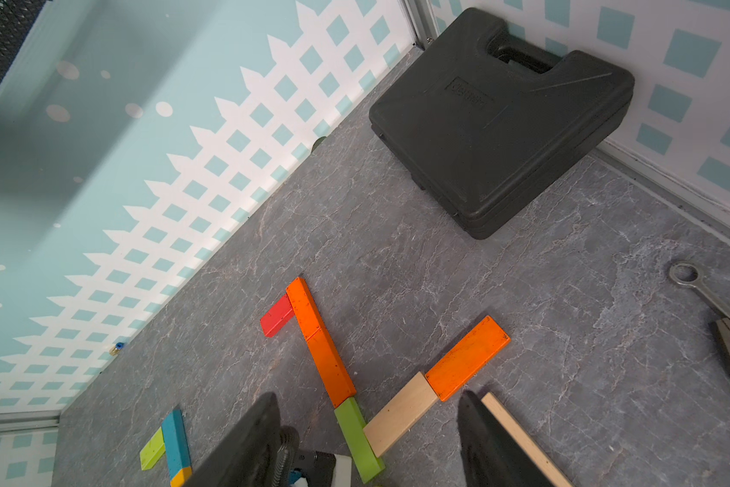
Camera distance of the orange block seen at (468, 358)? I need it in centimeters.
28.9 centimeters

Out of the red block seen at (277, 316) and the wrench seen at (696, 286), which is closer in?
The wrench

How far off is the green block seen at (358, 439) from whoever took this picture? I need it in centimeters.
32.0 centimeters

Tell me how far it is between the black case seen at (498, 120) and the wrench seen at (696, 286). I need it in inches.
8.4 inches

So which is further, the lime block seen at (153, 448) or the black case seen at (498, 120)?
The lime block

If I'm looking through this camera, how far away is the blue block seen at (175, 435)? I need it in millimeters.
460 millimeters

